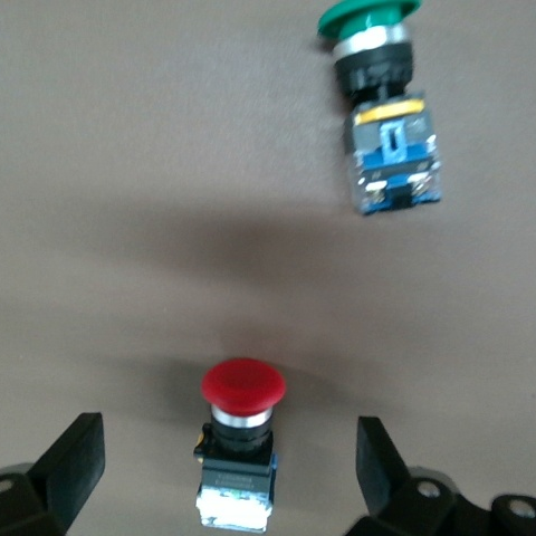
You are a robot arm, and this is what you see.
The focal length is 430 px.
Operator: Question for the scene: gripper goes 0.8 inches ahead in its facing direction — is the red button still beyond it?
(a) No
(b) Yes
Robot: (b)
Operator: How far apart sideways are the gripper tips and the red button, and in what direction?
Robot: right: 0.1 inches
